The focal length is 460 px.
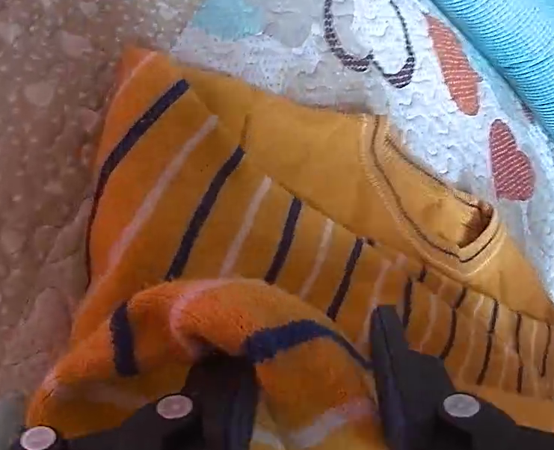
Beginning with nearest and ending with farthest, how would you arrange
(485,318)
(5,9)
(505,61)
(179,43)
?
(5,9), (179,43), (485,318), (505,61)

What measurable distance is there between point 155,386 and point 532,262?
16.23 inches

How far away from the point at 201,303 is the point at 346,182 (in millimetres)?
185

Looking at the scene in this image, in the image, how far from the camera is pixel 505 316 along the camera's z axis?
0.31 metres

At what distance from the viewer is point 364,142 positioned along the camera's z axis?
291mm

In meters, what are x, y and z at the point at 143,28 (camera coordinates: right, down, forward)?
(-0.076, -0.107, 0.231)

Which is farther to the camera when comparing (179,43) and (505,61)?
(505,61)

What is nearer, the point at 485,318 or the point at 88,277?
the point at 88,277

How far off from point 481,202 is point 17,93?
1.093 feet

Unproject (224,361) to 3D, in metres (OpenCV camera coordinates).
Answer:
(-0.012, 0.030, 0.098)

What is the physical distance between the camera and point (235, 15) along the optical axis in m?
0.28

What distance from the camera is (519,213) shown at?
421mm

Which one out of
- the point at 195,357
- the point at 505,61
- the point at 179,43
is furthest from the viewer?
the point at 505,61

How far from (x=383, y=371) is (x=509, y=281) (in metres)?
0.30

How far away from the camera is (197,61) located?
0.25 metres

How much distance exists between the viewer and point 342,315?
8.73 inches

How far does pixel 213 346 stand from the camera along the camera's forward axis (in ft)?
0.33

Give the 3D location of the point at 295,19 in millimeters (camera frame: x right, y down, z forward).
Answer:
(12, -150, 312)

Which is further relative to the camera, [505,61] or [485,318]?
[505,61]

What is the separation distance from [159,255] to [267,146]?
103 mm

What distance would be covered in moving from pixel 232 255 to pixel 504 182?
340 millimetres

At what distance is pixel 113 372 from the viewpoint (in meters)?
0.11

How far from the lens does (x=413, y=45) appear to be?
384 mm
